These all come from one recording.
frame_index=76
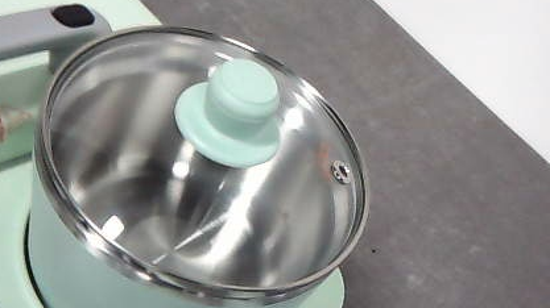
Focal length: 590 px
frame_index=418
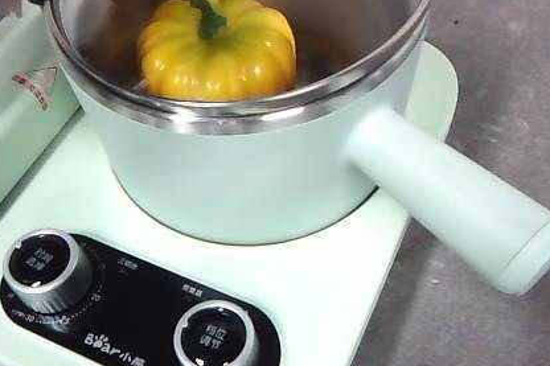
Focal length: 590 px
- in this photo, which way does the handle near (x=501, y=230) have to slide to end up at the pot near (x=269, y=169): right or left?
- Left.
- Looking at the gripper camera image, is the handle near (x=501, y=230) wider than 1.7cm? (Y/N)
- Y.
